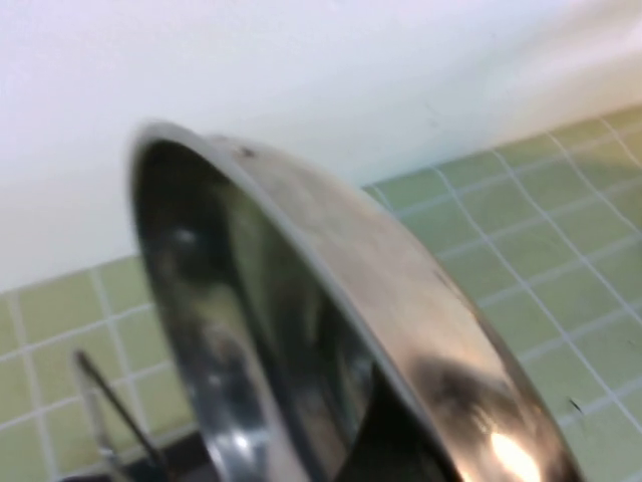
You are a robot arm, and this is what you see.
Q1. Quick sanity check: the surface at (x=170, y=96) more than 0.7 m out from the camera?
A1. No

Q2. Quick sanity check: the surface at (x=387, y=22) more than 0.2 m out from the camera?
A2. Yes

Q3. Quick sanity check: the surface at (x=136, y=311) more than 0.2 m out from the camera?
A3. Yes

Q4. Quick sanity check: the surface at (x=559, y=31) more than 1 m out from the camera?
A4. No

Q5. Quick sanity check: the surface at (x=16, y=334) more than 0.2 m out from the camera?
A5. Yes

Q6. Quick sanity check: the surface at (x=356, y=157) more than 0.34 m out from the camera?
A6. Yes

